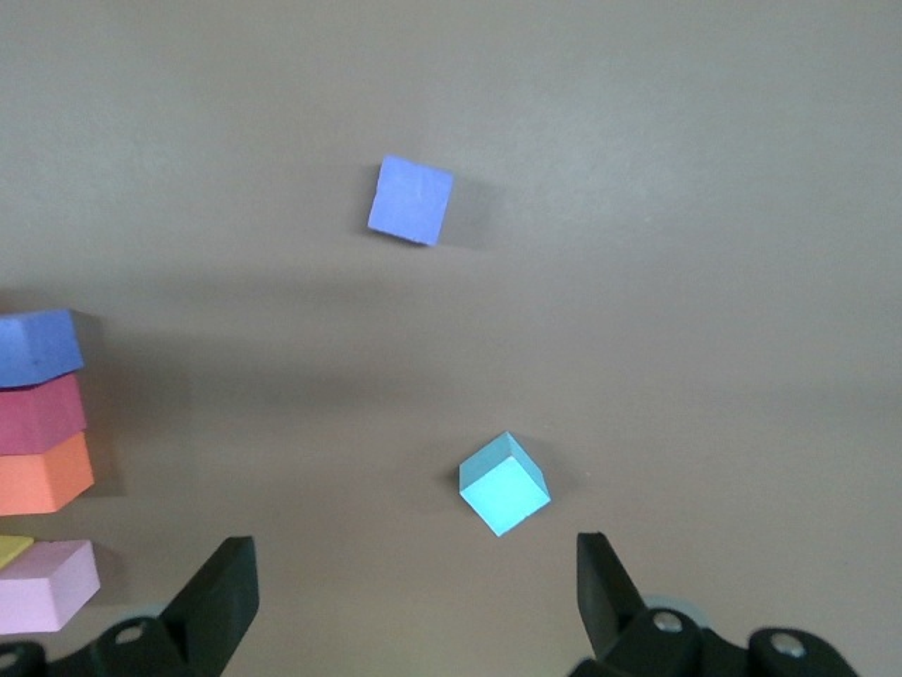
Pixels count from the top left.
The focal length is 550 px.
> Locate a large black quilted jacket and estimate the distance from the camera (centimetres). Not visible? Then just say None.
None
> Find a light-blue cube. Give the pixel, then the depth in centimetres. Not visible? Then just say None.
(503, 484), 50.0 cm
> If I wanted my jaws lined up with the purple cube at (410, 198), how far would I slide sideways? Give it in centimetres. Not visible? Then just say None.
Left by 2.2 cm
